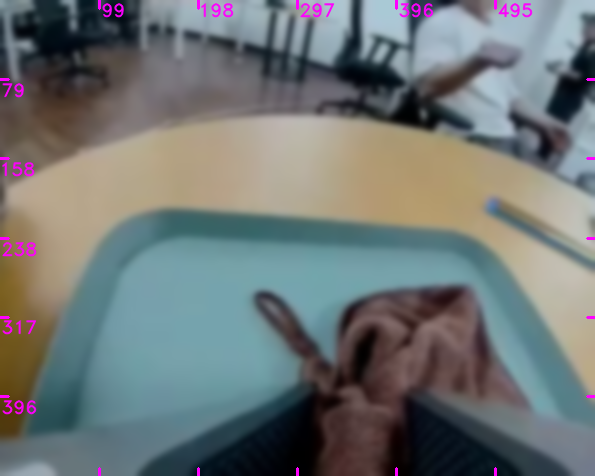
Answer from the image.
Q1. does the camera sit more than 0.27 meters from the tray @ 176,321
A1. no

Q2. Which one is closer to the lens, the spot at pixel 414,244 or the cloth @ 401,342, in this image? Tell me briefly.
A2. The cloth @ 401,342 sits closer.

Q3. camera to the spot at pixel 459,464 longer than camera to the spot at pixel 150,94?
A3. no

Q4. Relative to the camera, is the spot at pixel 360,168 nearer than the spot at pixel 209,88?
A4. yes

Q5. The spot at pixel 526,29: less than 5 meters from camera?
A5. yes

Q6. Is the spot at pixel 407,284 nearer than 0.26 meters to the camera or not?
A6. yes

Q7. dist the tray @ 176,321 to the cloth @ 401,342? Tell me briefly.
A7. Approximately 0.101 meters.

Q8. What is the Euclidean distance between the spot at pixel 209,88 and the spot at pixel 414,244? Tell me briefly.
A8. 2.977 meters

